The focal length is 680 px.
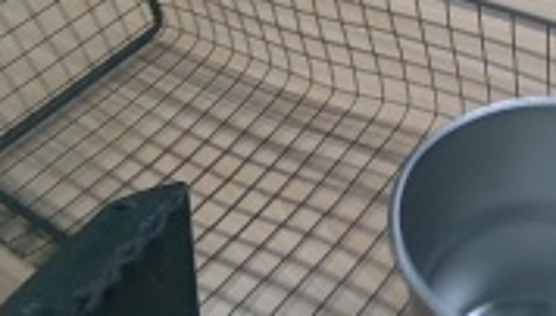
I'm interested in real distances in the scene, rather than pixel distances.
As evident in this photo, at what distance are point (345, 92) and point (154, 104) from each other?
96mm

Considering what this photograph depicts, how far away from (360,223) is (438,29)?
0.136 metres

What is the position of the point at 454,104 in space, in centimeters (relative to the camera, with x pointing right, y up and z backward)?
(8.2, 2.5, -30.6)

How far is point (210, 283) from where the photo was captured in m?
0.263

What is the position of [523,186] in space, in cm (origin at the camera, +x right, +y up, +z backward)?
(7.4, -0.8, -19.6)

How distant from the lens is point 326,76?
339mm

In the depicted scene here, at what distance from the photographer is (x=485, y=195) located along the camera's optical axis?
197 millimetres

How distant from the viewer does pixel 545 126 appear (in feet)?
0.606

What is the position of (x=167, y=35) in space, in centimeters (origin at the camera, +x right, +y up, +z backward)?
(-6.0, 6.8, -39.5)

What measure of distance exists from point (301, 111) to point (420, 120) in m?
0.057

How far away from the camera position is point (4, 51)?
1.375 ft

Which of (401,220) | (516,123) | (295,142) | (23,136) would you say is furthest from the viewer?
(23,136)

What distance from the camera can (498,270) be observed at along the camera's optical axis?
0.212 metres

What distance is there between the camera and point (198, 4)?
414 mm

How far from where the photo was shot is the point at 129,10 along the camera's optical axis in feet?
1.391

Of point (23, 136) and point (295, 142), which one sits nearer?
point (295, 142)

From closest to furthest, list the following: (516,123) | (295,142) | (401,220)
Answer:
1. (401,220)
2. (516,123)
3. (295,142)

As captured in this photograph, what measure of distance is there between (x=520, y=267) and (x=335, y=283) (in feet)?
0.227

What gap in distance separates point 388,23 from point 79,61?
6.73 inches

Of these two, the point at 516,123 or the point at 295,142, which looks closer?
the point at 516,123

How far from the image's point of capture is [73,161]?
334 millimetres

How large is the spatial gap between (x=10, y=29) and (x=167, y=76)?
0.124 m
